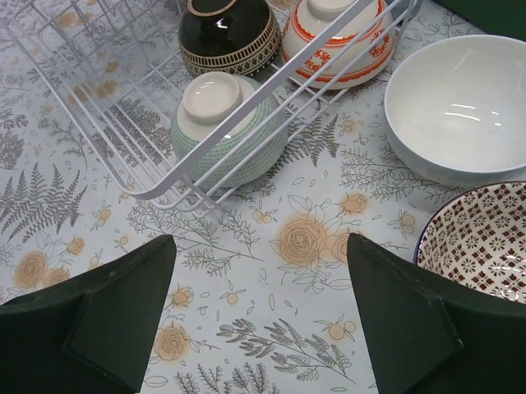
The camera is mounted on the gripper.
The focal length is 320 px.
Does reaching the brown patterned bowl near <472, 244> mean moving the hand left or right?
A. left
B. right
B
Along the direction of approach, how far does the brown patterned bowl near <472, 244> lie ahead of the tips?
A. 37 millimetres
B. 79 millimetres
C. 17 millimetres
A
